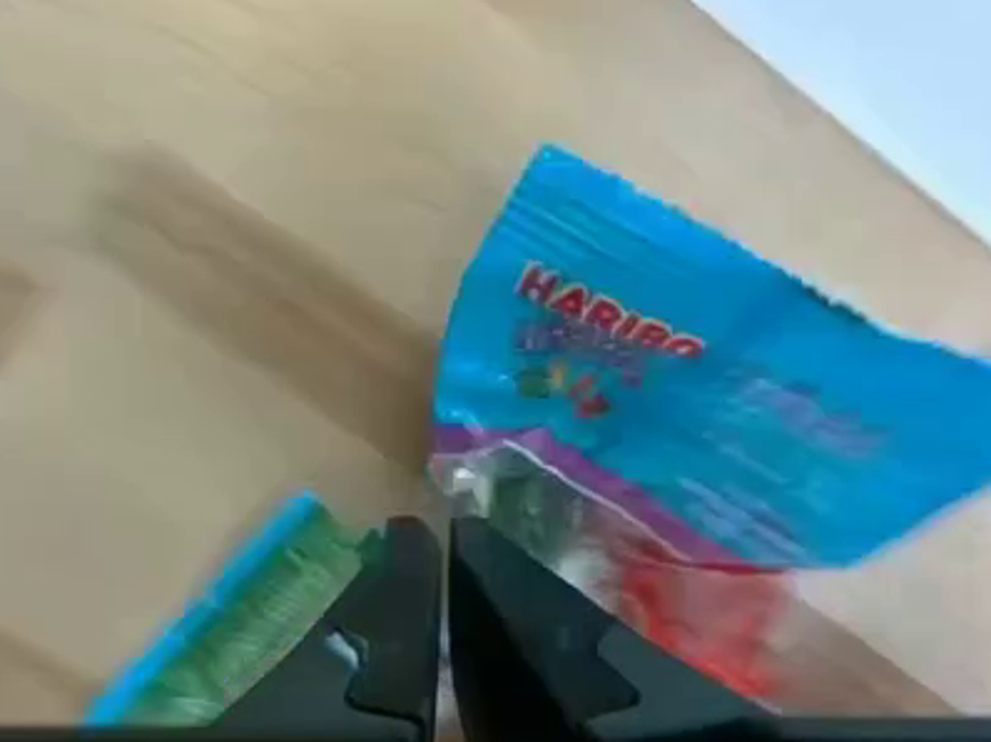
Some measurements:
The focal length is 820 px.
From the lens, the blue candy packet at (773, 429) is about 11.3 centimeters away.
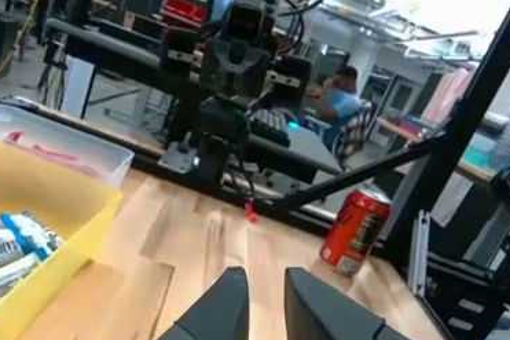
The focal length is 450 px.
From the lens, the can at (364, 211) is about 61.6 centimeters away.
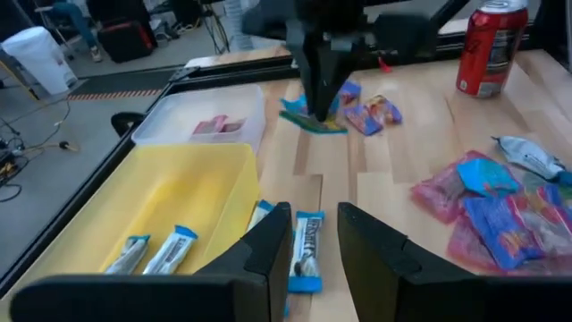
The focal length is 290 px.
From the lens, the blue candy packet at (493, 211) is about 28.1 centimeters away.
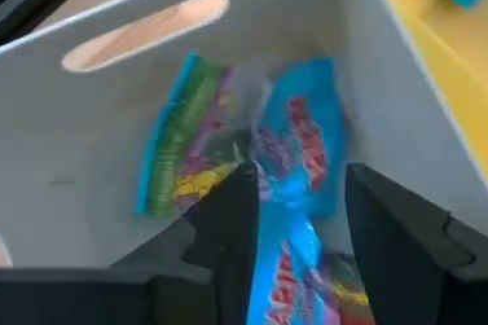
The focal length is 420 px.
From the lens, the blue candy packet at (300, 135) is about 17.5 centimeters away.
